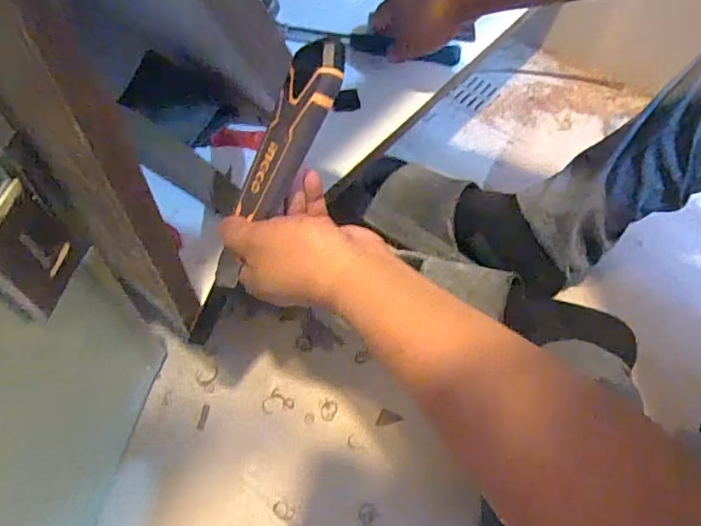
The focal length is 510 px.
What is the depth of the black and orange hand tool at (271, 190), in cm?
37.6
